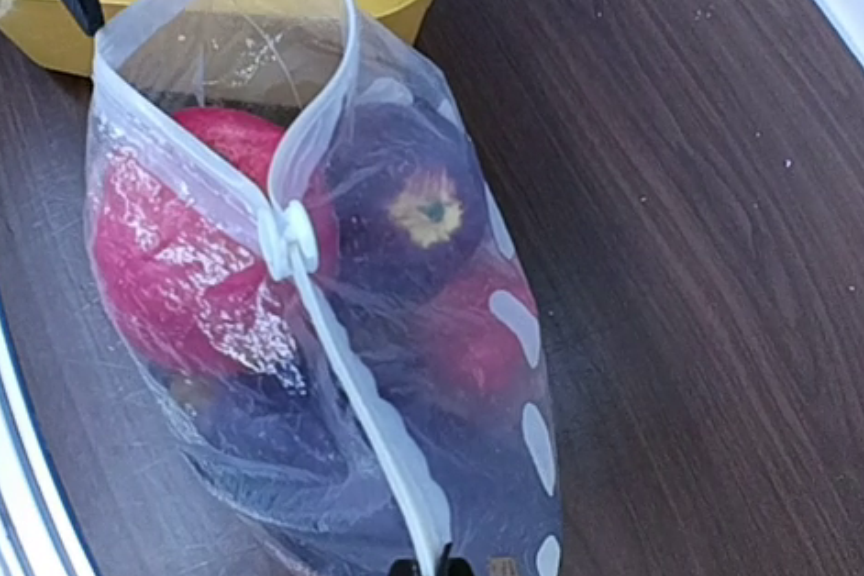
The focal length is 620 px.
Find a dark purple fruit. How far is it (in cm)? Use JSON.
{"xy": [406, 184], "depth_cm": 17.0}
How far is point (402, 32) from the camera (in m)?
0.308
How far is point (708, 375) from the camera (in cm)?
36.0
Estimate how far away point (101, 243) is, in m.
0.146
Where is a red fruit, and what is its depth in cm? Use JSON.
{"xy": [193, 299], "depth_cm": 13.9}
